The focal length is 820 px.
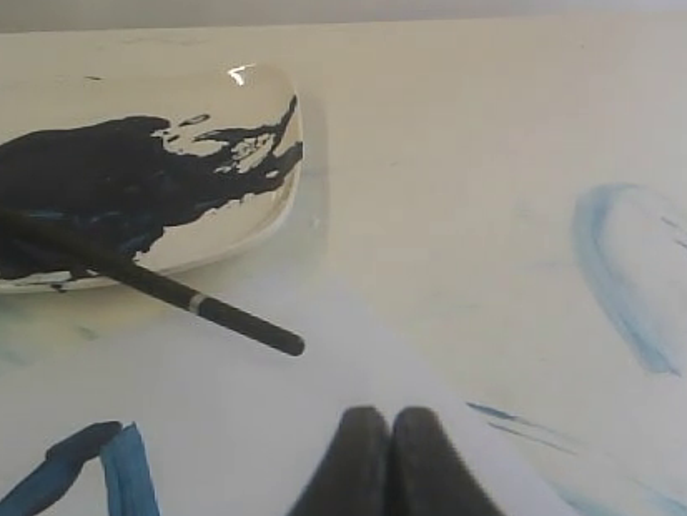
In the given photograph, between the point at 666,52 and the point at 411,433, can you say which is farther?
the point at 666,52

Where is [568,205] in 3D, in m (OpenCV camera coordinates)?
(0.122, -0.029, 0.441)

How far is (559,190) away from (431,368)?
0.527ft

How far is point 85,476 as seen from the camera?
310 millimetres

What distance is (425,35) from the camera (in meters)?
0.645

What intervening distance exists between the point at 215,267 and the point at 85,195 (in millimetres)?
102

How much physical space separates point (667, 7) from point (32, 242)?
0.552 m

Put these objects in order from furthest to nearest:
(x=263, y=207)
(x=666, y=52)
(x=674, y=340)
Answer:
(x=666, y=52) → (x=263, y=207) → (x=674, y=340)

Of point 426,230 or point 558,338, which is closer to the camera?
point 558,338

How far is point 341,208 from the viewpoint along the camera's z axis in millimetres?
449

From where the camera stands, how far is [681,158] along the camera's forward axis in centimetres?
47.7

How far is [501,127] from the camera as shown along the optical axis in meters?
0.518

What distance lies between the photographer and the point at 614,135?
502 millimetres

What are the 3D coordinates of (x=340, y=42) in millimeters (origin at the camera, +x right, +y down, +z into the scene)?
(-2, -169, 641)

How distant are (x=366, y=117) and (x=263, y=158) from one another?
86 millimetres

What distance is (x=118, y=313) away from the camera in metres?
0.385

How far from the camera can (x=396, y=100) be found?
21.82 inches

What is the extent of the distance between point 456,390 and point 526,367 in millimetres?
33

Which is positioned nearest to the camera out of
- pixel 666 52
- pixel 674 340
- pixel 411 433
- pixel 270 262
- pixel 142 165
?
pixel 411 433

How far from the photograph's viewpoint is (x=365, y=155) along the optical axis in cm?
49.6

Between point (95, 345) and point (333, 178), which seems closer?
point (95, 345)

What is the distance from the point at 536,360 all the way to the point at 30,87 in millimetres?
409

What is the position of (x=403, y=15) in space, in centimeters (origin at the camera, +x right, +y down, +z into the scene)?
(5.1, -20.7, 69.8)
